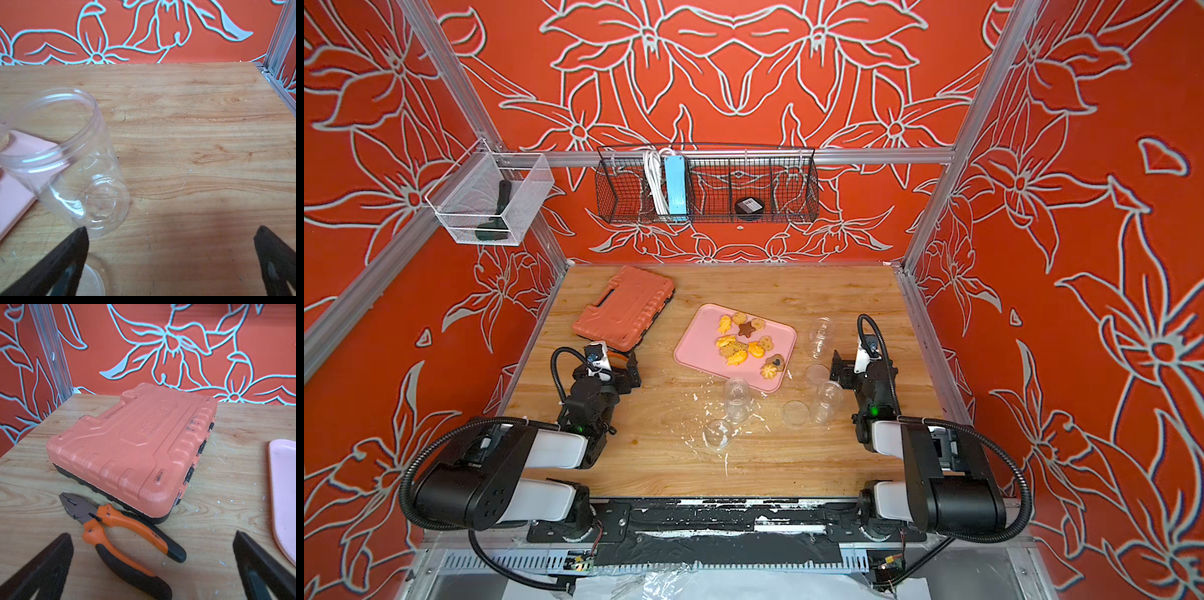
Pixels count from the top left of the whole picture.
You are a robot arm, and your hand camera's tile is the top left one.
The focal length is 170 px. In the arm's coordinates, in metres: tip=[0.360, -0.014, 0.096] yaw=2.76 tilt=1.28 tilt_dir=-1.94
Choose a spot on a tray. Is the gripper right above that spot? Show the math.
Tray: at (10, 191)
Going straight down, the gripper lands at: (174, 272)
Error right in the image ≈ -0.189 m
Error up in the image ≈ 0.069 m
Image right, in the arm's axes = (cos(yaw), sin(yaw)) = (cos(2.76), sin(2.76)) = (-0.928, 0.372)
Image up, in the arm's axes = (-sin(yaw), cos(yaw)) = (-0.372, -0.928)
Move = error right × image right + error up × image up = -0.189 × (-0.928, 0.372) + 0.069 × (-0.372, -0.928) = (0.150, -0.134) m
Target = tip + move = (0.360, -0.014) + (0.150, -0.134) = (0.510, -0.148) m
Distance to move = √(0.150² + (-0.134)²) = 0.201 m
Lined up (within 0.02 m)? 0.201 ≥ 0.02, so no
